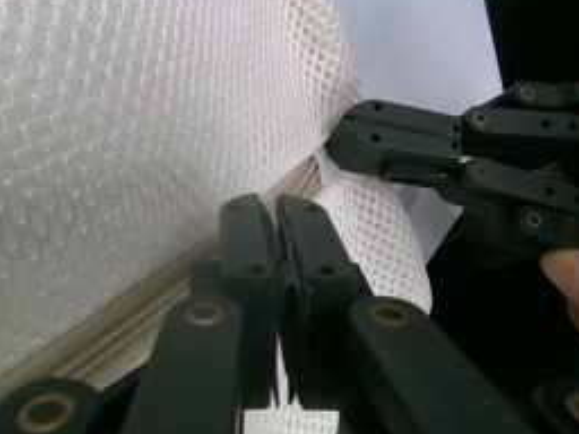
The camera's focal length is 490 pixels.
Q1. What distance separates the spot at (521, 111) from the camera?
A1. Around 178mm

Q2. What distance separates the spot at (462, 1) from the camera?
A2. Around 298mm

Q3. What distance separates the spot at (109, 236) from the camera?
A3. Around 104mm

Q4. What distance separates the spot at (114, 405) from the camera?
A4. Around 62mm

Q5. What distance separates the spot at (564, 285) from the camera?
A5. Around 178mm

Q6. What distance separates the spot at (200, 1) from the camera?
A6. Around 128mm

